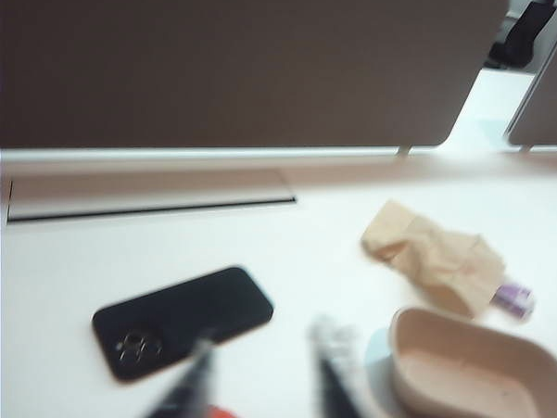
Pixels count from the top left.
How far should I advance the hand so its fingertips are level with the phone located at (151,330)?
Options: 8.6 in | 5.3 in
8.6 in
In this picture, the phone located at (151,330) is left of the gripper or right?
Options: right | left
left
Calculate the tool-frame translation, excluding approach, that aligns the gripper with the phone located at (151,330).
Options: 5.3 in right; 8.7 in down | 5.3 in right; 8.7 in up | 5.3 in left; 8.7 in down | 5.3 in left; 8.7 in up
5.3 in left; 8.7 in down
